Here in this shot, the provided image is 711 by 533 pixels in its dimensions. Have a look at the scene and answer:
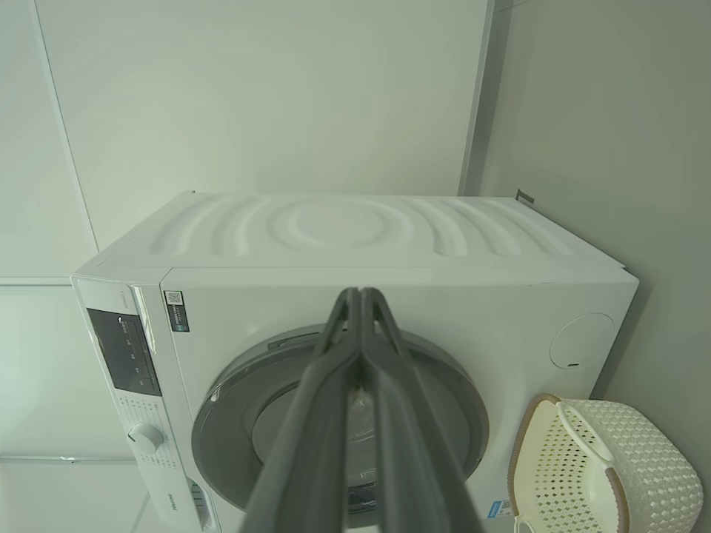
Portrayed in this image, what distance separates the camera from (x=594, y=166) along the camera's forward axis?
645 millimetres

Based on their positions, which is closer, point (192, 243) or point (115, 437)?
point (192, 243)

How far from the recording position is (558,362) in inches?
23.08

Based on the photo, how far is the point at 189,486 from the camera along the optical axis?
2.092 feet

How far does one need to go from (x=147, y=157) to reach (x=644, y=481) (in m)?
1.233

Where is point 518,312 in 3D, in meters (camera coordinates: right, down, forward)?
(0.240, 0.068, 0.536)

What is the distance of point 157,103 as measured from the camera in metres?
0.948

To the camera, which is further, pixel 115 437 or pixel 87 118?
pixel 115 437

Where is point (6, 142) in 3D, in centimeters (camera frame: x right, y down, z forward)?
(-94.5, -33.8, 95.4)

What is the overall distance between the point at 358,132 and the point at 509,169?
0.403m

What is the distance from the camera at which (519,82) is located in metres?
0.891

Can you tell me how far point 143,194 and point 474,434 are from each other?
3.399 feet

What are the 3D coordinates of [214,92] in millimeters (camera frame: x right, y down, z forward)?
(-361, -444, 950)

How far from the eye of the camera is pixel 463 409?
1.847 feet

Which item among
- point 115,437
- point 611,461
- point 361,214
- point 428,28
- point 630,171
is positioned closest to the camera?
point 611,461

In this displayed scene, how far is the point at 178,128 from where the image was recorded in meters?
0.974

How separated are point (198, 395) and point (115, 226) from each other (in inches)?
29.91

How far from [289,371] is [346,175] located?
2.254 feet

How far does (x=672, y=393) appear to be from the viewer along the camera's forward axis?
471 mm

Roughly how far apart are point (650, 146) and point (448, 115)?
57.1 centimetres

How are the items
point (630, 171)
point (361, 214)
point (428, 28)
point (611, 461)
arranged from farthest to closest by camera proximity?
point (428, 28) > point (361, 214) > point (630, 171) > point (611, 461)

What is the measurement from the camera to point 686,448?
0.441m

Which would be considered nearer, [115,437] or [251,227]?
[251,227]
